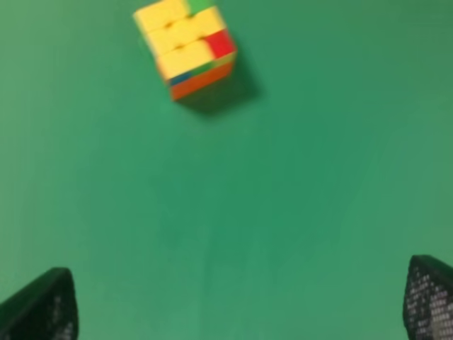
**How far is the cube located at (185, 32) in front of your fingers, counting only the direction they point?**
0.232m

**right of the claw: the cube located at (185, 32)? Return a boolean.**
false

